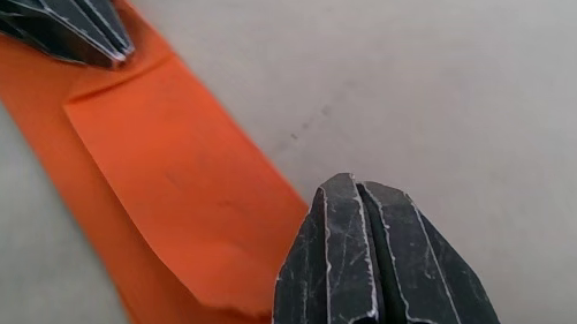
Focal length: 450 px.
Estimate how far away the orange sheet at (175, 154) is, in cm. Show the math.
Physical span ≈ 4.0 cm
Endpoints: (72, 212), (233, 122)
Span in pixels = √((233 − 72)² + (212 − 122)²) = 184 px
Depth = focal length × physical span / span in pixels = 450 × 4.0 / 184 = 9.8 cm
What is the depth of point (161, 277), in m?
0.09
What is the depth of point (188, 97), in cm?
11.5
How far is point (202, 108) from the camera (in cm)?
11.4
